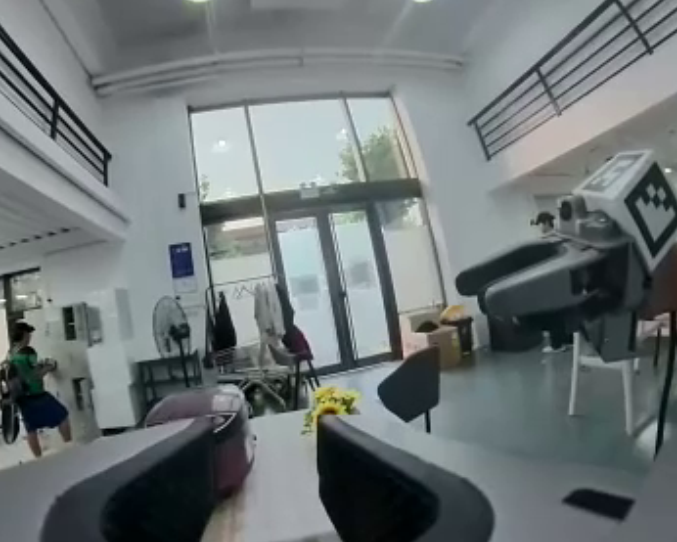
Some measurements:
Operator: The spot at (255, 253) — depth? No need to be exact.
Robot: around 405 cm
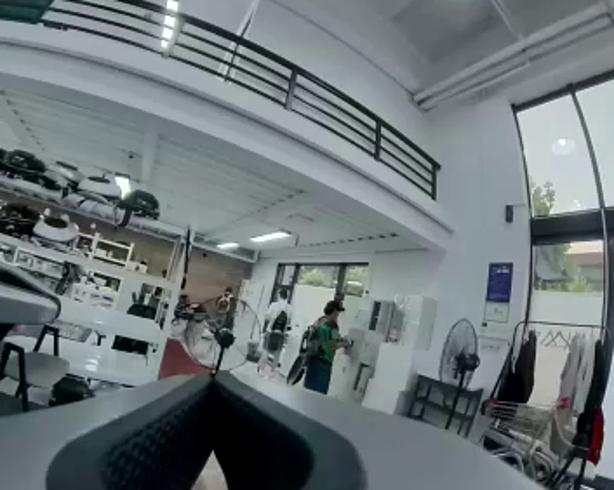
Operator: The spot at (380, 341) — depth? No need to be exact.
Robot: around 365 cm
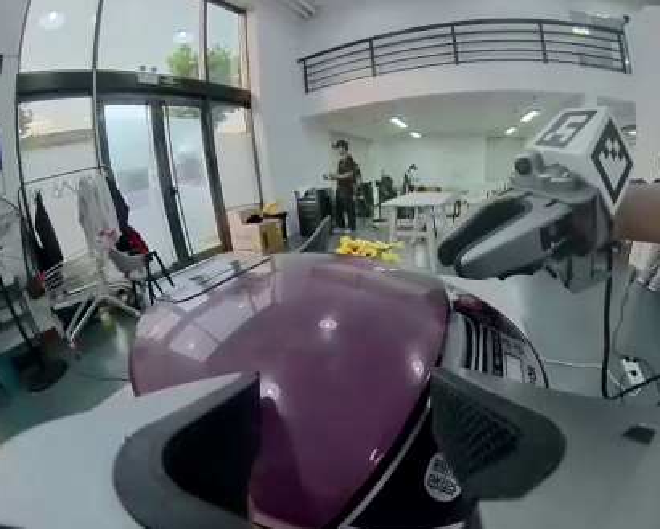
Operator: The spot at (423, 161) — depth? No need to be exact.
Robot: around 691 cm
